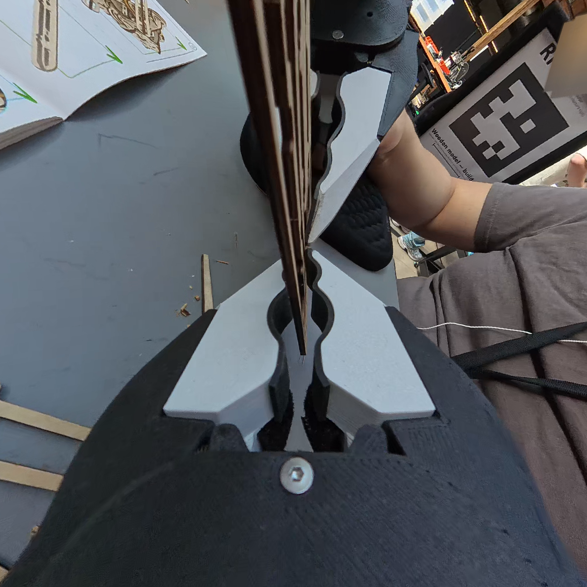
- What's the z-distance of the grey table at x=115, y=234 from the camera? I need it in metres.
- 0.129 m
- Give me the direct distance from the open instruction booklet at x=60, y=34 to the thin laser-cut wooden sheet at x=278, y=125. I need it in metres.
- 0.160 m
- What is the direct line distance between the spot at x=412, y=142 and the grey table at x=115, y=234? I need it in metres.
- 0.293 m
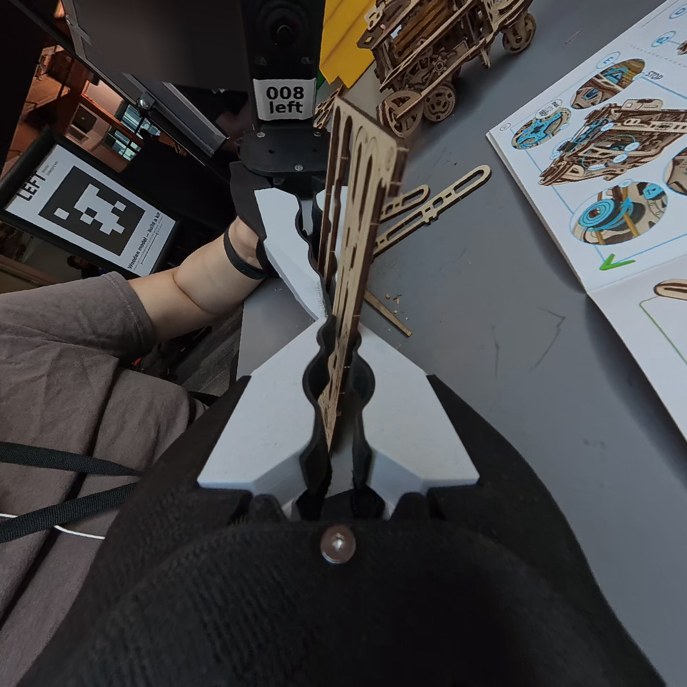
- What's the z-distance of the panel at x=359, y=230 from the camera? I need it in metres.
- 0.099 m
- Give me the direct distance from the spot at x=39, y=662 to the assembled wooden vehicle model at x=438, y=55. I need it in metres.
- 0.342 m
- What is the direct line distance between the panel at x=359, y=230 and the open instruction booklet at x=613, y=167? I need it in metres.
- 0.130 m
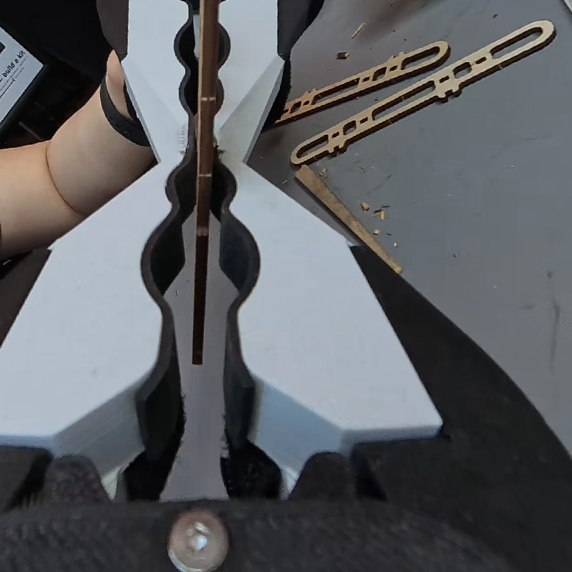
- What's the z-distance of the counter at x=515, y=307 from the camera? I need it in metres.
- 0.167 m
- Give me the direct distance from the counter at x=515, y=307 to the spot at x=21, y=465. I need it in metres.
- 0.146 m
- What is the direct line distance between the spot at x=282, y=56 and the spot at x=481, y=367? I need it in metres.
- 0.140 m
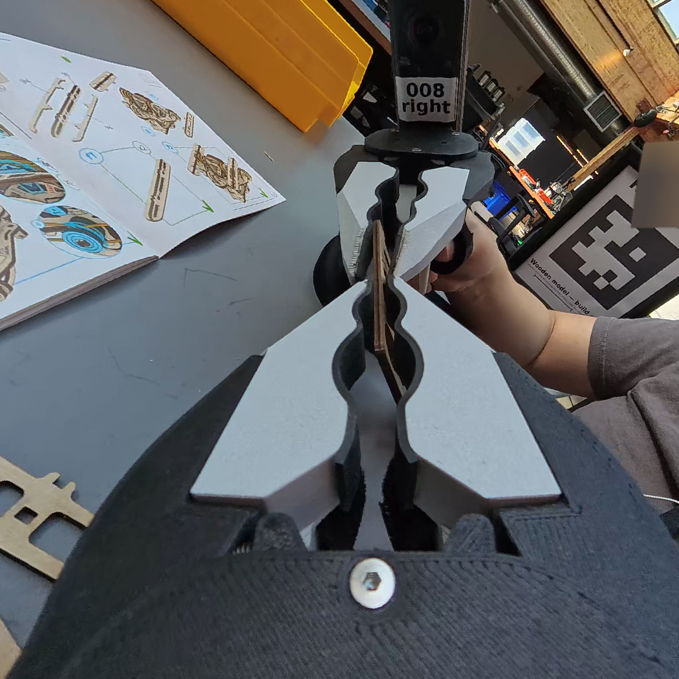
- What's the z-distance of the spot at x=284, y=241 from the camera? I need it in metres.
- 0.289 m
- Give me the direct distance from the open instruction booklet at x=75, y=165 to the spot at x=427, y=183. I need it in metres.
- 0.178 m
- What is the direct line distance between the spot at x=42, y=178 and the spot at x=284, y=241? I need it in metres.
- 0.139 m
